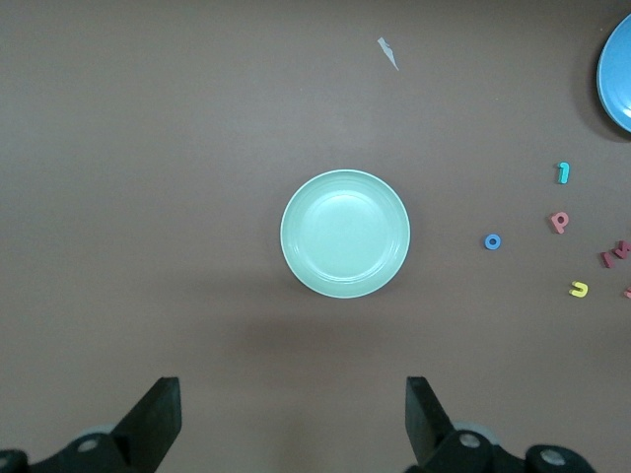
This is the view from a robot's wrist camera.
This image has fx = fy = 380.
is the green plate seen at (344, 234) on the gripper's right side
Yep

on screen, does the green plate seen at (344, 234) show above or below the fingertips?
Above

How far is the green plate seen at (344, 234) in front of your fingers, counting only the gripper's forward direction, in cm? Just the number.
44.3

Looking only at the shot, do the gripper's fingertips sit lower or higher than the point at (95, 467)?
Higher

